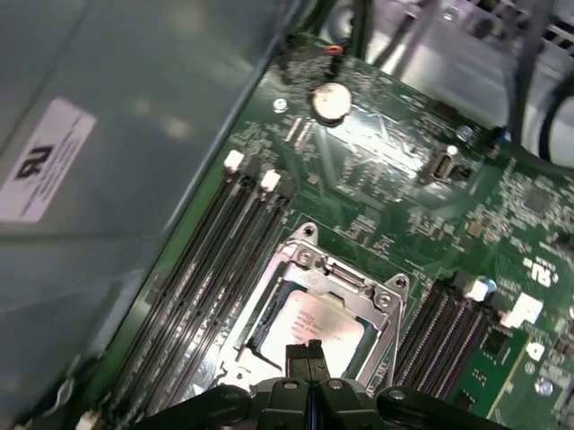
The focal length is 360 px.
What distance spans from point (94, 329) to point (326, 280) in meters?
0.116

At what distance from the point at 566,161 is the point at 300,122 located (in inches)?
6.11

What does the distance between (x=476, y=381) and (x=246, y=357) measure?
11.3 cm

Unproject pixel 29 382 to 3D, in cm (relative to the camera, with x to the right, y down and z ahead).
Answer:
(-9.8, 6.3, 13.5)

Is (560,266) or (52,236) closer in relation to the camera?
(52,236)

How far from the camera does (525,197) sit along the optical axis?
0.190 metres

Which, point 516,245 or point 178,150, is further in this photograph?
point 516,245

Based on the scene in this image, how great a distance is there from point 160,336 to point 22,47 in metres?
0.157

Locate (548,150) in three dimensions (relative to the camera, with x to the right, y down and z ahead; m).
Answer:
(0.145, -0.038, 0.194)

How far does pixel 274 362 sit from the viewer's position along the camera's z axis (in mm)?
180

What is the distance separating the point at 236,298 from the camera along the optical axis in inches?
7.36

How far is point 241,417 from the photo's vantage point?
10.1 centimetres

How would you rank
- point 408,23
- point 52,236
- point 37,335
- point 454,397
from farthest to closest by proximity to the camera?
point 408,23
point 454,397
point 37,335
point 52,236

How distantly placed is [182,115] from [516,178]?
17.4 centimetres

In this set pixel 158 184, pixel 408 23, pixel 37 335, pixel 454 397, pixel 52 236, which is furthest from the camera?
pixel 408 23

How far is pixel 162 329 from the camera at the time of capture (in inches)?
7.34

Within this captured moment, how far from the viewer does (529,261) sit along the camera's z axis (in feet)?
0.620

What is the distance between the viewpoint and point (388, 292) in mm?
183

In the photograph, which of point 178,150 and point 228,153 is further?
point 228,153

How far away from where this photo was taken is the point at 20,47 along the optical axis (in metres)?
0.061

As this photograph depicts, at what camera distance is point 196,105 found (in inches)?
5.58

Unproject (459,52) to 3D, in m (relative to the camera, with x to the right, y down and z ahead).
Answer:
(0.103, -0.098, 0.208)

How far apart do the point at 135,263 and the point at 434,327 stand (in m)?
0.154
